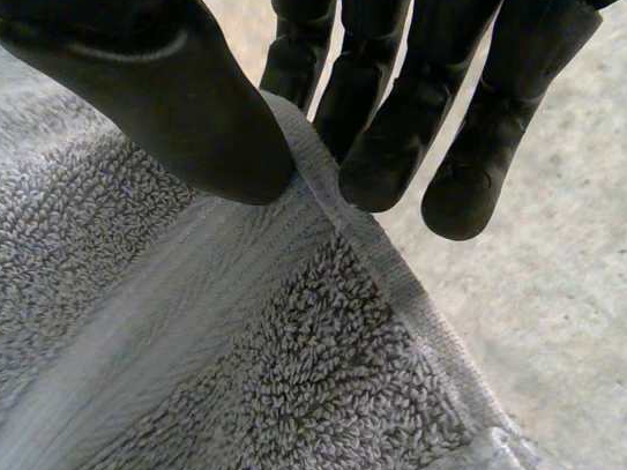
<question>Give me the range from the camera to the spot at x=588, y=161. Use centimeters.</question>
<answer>57.5cm or so.</answer>
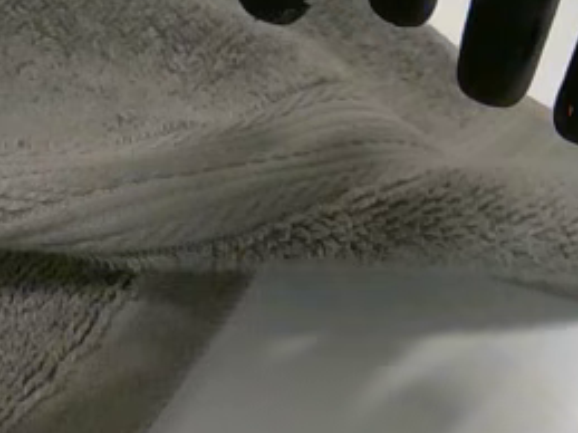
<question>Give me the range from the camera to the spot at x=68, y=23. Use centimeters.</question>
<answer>24.8cm or so.</answer>
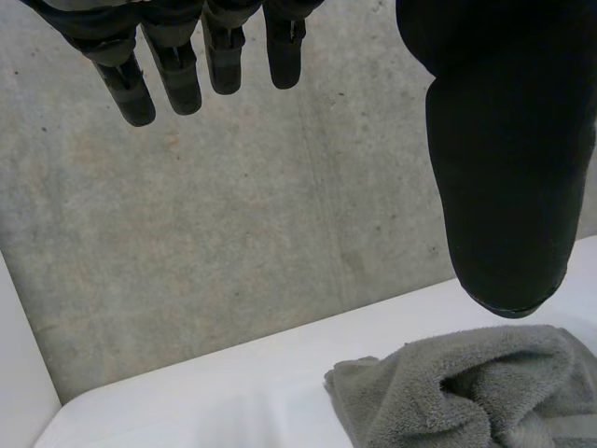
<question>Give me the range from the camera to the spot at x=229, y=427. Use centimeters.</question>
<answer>49.0cm or so.</answer>
